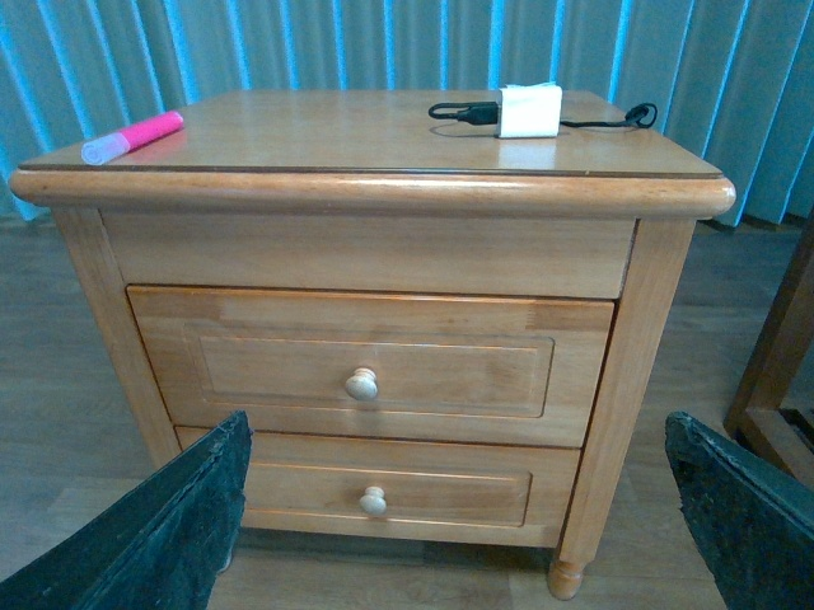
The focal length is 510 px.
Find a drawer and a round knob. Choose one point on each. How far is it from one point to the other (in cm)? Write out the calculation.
Drawer: pixel (467, 369), depth ≈ 40.5 cm
Round knob: pixel (363, 388), depth ≈ 40.6 cm
Offset across the image ≈ 8.5 cm
Depth offset = 40.6 - 40.5 = 0.1 cm
Straight-line distance = √(offset across the image² + depth offset²) = √(8.5² + 0.1²) = 8.5 cm
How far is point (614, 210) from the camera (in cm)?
32.0
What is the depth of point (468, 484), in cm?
48.1
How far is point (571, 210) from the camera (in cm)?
32.3
